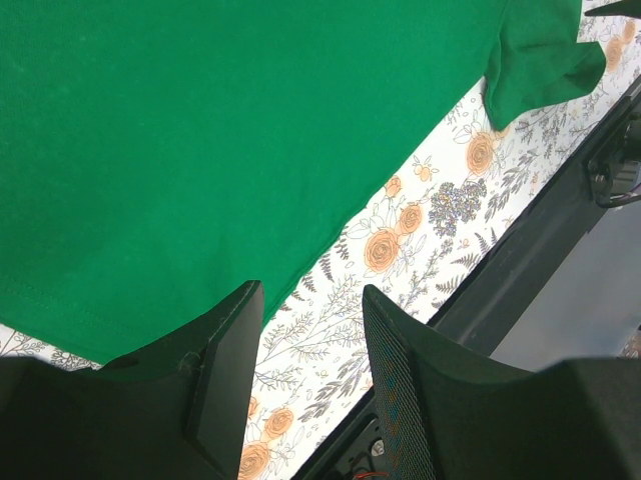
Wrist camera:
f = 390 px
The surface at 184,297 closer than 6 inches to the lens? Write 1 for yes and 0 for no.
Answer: 0
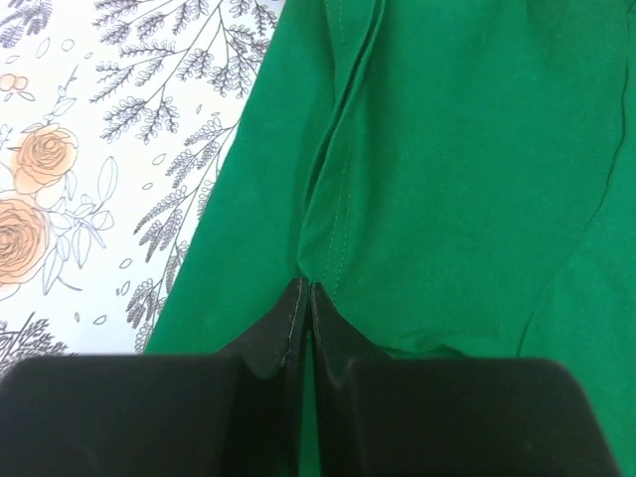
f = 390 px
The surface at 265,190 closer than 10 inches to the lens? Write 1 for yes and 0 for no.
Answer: 1
